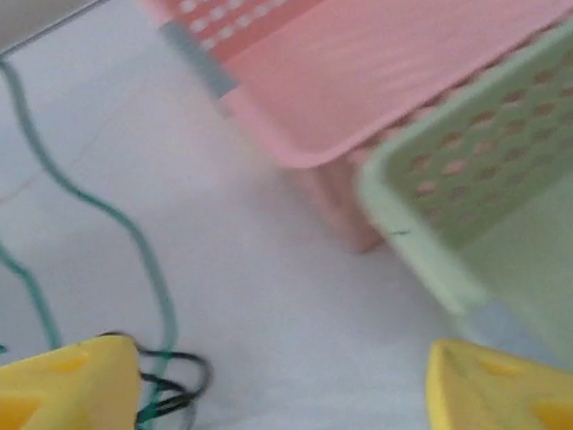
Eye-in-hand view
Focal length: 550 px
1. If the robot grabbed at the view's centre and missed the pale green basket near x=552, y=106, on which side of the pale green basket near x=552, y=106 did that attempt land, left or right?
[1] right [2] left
2
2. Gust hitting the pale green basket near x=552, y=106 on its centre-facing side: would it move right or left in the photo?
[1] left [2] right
2
